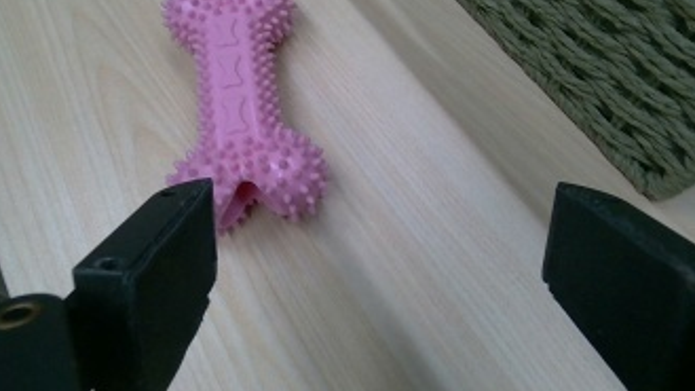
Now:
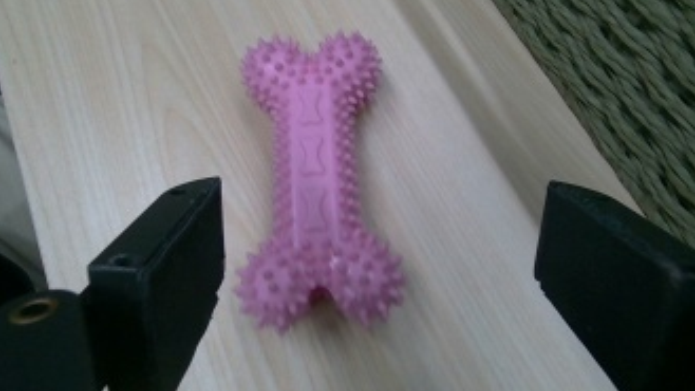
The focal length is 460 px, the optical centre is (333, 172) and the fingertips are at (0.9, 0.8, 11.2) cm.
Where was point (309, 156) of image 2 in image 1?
[227, 72]
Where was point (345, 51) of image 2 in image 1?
out of view
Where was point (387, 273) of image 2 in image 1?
[307, 159]
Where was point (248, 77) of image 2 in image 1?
[168, 16]
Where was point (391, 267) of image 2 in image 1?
[311, 155]
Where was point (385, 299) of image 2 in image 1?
[307, 182]
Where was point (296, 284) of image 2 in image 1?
[221, 178]
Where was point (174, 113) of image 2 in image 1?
[106, 69]
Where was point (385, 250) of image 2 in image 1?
[304, 142]
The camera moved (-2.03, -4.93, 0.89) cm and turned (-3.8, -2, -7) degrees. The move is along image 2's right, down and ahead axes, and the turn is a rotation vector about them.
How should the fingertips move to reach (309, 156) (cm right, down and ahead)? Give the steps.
Same point in image 1: (227, 72)
Lens distortion: small
Corrected for the turn = (227, 72) rotated by (3.8, 2, 7) degrees = (257, 29)
Disparity in y = 29 - 156 = -127 px
Pixels from centre = 29 - 172 = -143 px
Depth = (focal length · move down - pixels from centre · move ahead) / disparity = (460 · (-4.93) - (-143) · 0.89) / (-127) = (-2267.8 - (-127.27)) / (-127) = -2140.53 / (-127) = 16.9 cm
Right of the camera = (x - centre x) · depth / focal length = (309 - 333) · 16.9 / 460 = -0.9 cm
Down from the camera = (y - centre y) · depth / focal length = (156 - 172) · 16.9 / 460 = -0.6 cm
Offset = (right, down, depth) - fingertips = (-0.9, -0.6, 16.9) - (0.9, 0.8, 11.2) = (-1.8, -1.4, 5.7) cm
Between the fingers? no
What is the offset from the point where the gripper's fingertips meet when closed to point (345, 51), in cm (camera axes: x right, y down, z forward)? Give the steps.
Same point in image 1: out of view, so can't triangulate
Depth ≈ 18.3 cm
Right of the camera = (x - centre x) · depth / focal length = (345 - 333) · 18.3 / 460 = 0.5 cm
Down from the camera = (y - centre y) · depth / focal length = (51 - 172) · 18.3 / 460 = -4.8 cm
Offset = (right, down, depth) - fingertips = (0.5, -4.8, 18.3) - (0.9, 0.8, 11.2) = (-0.4, -5.6, 7.1) cm
Between the fingers? no
